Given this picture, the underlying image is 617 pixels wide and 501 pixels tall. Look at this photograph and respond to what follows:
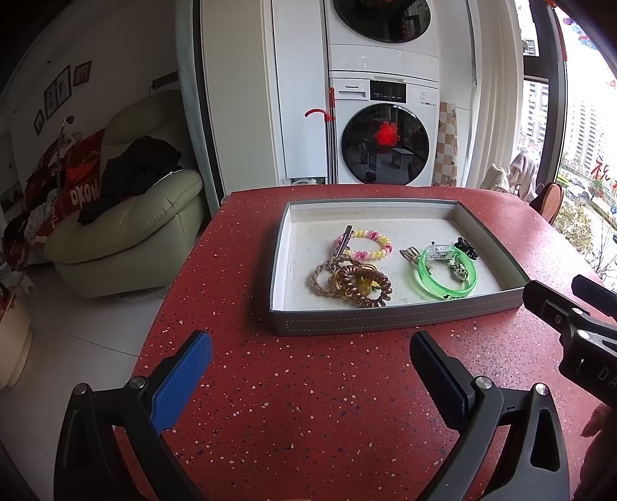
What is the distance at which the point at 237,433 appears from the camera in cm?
12.9

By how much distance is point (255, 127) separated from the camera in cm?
83.3

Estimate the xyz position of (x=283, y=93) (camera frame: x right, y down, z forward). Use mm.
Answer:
(-142, -868, 986)

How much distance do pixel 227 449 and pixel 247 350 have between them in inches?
3.46

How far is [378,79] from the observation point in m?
0.89

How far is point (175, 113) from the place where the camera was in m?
1.03

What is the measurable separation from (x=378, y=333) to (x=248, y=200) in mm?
353

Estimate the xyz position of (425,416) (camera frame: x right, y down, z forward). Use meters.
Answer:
(0.081, 0.108, 0.128)

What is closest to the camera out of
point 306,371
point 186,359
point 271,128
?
point 186,359

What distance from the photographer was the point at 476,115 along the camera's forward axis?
102.0 cm

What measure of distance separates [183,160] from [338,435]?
4.510 feet

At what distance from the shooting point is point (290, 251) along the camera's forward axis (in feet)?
0.95

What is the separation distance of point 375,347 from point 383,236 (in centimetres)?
15.8

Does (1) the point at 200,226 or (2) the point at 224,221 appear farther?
(1) the point at 200,226

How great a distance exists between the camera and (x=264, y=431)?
13.2cm

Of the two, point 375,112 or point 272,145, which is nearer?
point 272,145

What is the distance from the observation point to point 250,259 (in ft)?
0.95

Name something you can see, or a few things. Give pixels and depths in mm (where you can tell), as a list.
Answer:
- cream sofa (127, 227): 699 mm
- metal clip (344, 241): 267 mm
- pink-and-yellow coil band (364, 246)
- grey tray (393, 321): 184 mm
- red-handled mop (328, 135): 939 mm
- red table (308, 404): 147 mm
